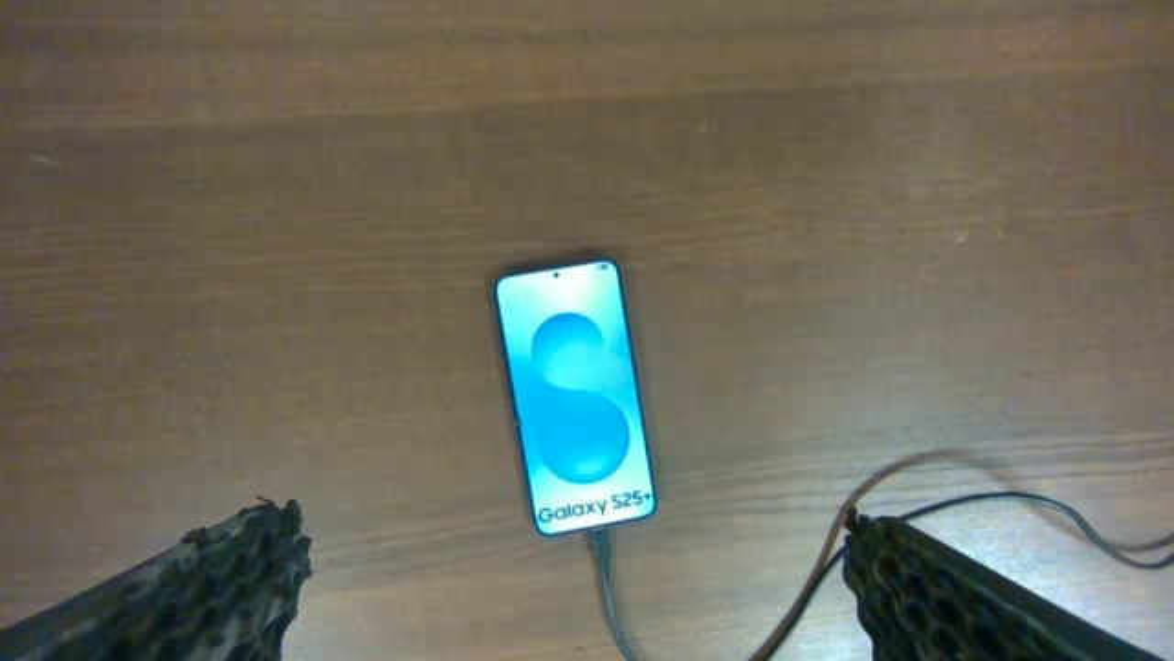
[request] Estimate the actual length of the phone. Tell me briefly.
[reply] I make the phone about 15.7 cm.
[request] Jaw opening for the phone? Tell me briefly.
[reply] It measures about 7.4 cm.
